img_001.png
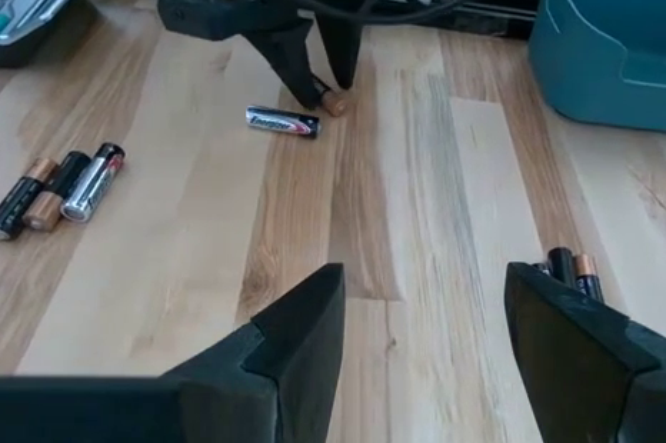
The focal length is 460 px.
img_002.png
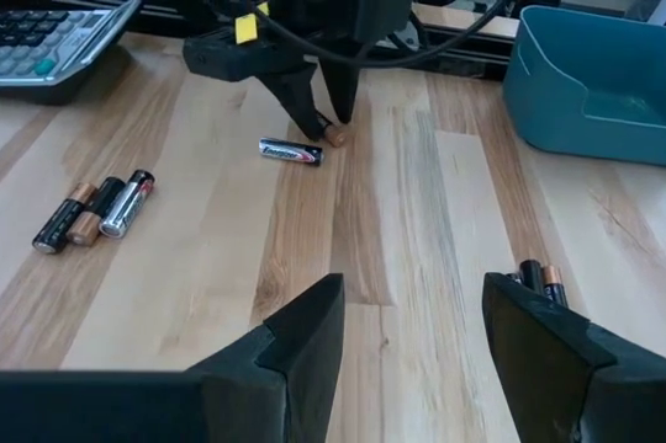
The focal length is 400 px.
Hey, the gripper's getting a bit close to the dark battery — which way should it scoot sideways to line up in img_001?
Left
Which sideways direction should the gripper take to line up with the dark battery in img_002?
Left
